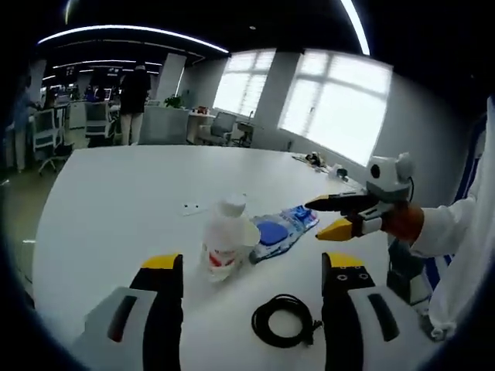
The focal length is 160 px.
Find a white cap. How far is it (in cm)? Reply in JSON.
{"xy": [233, 206], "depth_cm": 20.0}
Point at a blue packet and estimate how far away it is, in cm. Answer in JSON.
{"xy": [282, 228], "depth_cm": 46.0}
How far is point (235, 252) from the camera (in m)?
0.230
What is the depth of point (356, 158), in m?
2.037
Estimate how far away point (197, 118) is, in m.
3.223
